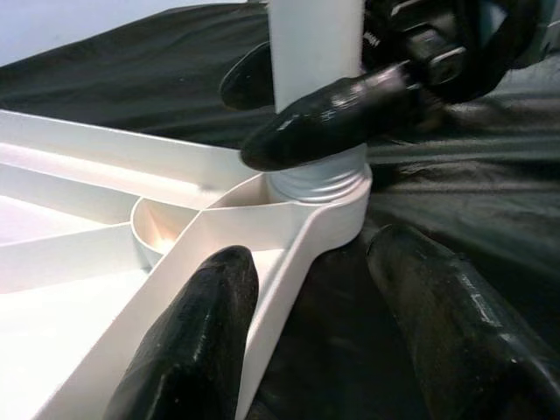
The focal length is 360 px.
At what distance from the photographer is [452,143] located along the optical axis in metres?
0.246

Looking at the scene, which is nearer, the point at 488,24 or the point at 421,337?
the point at 421,337

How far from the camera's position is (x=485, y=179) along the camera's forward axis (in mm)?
219

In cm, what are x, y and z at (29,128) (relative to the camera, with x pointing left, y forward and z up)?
(18.1, 25.0, 5.8)

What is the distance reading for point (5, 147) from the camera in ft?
0.855

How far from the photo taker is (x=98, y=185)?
0.203 metres

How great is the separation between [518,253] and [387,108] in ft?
0.353

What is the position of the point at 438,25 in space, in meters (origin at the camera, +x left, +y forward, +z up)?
(-0.060, 0.137, 0.072)

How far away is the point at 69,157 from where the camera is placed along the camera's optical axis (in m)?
0.246

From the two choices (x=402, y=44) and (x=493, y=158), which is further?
(x=493, y=158)

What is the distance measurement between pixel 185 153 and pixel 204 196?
30mm

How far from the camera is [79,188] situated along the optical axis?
206 millimetres

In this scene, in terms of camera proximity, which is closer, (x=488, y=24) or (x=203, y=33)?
(x=488, y=24)

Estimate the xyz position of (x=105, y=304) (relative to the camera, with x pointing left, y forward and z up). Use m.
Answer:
(0.083, 0.163, -0.044)

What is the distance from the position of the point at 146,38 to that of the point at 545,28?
452 millimetres

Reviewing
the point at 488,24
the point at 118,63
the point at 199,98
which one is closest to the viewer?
the point at 488,24

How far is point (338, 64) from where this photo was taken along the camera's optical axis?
0.138 m

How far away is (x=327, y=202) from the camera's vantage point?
6.76 inches

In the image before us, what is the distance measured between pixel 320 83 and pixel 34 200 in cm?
19.2

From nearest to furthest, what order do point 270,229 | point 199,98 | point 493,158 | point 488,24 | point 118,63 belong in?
point 488,24, point 270,229, point 493,158, point 199,98, point 118,63

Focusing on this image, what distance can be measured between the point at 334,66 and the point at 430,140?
0.140 m

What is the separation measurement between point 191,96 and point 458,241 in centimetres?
25.1

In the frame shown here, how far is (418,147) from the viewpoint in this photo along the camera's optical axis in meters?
0.246
